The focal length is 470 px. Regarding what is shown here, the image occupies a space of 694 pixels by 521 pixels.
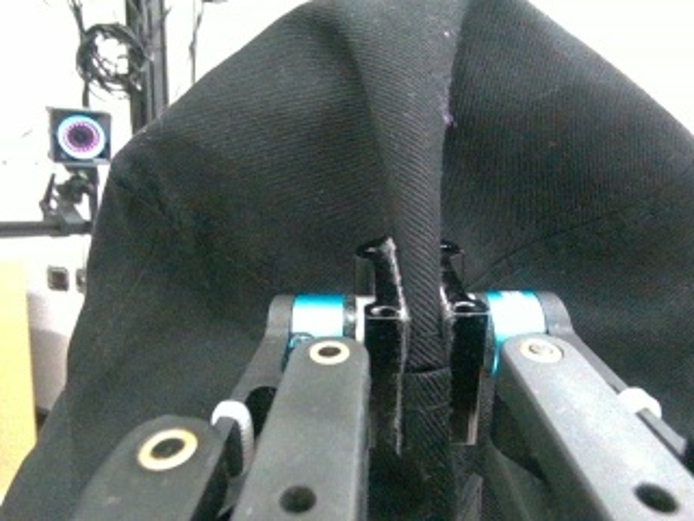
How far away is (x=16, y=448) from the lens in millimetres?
1619

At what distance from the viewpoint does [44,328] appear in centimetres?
203.4

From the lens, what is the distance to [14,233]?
107.7cm

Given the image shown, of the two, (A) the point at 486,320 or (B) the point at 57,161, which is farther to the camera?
(B) the point at 57,161

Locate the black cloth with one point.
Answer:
(417, 196)

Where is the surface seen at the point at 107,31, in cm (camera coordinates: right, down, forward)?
(-62.9, -60.2, 124.0)

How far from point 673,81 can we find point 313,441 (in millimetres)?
1790

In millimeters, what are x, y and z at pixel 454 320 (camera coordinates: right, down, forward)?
(19, 11, 84)

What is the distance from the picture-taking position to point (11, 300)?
1.63 meters

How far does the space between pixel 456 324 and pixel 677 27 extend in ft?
5.85

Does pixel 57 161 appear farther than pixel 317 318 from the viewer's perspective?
Yes

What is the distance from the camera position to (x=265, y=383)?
2.88 inches

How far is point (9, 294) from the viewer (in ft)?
5.35

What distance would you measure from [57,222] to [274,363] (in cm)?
128.1

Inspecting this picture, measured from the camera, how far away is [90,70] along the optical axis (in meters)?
1.25

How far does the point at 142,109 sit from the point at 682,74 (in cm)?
160.6

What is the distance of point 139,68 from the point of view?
1.28 m
